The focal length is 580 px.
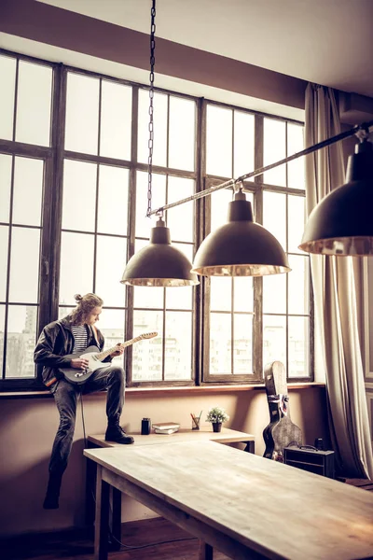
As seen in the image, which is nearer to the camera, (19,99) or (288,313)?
(19,99)

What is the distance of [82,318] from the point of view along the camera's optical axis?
445 centimetres

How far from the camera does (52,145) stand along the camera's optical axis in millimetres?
4785

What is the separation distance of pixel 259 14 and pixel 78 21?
1.46 meters

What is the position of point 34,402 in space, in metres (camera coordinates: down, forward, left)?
(0.93, 4.37, 1.16)

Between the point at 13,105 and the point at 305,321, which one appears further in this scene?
the point at 305,321

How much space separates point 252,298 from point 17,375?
2.38 metres

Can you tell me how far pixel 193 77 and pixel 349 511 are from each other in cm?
416

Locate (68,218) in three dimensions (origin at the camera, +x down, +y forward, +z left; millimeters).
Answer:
(-511, 4828, 987)

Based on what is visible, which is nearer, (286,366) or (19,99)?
(19,99)

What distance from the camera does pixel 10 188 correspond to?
15.1 ft

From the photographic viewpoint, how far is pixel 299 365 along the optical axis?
5.95m

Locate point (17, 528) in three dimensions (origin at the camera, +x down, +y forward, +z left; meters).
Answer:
(1.81, 4.20, 1.23)

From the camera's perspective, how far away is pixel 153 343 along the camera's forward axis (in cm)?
515

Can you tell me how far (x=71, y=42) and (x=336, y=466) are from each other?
441 cm

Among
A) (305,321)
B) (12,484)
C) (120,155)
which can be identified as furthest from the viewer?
(305,321)

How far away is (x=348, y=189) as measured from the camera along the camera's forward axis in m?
1.87

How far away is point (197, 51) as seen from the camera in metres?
5.26

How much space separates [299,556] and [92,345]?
124 inches

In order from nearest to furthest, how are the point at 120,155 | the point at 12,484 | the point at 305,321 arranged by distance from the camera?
the point at 12,484 → the point at 120,155 → the point at 305,321

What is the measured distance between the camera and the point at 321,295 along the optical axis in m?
5.54

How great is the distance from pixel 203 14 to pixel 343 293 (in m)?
2.89

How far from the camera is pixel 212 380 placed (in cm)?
532
